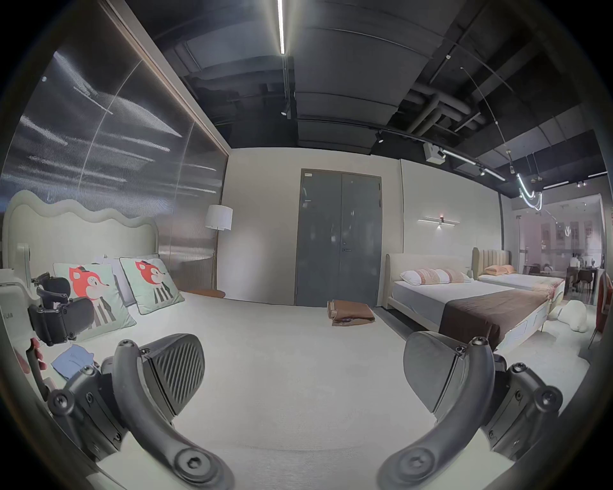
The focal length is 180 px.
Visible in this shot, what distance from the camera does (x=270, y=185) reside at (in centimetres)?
296.3

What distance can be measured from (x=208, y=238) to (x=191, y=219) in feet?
1.721

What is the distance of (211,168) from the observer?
2.475 metres

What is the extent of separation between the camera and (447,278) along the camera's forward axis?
2364 mm

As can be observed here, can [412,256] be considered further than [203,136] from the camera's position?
Yes

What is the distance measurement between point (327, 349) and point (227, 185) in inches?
122.34

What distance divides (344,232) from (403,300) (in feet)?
4.708

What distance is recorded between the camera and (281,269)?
2932 millimetres

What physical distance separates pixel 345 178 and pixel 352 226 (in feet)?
2.836

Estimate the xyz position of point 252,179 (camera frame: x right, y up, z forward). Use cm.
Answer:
(-95.2, 117.1, 296.2)

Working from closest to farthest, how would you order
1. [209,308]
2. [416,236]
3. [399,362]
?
1. [399,362]
2. [209,308]
3. [416,236]

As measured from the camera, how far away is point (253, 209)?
294.4 centimetres

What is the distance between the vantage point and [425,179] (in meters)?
2.984

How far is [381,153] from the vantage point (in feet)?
9.969

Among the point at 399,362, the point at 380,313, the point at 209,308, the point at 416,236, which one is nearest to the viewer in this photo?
the point at 399,362

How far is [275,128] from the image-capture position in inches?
117.15

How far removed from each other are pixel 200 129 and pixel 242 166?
111.8cm

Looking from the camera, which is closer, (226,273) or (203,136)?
(203,136)

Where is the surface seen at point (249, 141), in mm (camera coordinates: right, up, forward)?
(-1094, 2001, 2981)

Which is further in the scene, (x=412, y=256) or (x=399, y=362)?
(x=412, y=256)

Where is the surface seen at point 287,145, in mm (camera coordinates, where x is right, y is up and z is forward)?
(-354, 1832, 2975)

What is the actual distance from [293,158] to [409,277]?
2.775 metres

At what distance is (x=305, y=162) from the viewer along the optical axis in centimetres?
297.8
